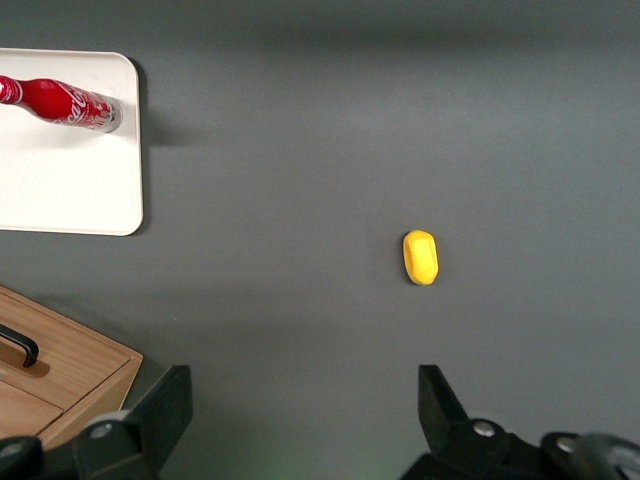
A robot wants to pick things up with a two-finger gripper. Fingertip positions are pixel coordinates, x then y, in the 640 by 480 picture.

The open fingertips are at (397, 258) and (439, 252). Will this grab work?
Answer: Yes

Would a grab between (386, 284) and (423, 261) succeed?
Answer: No

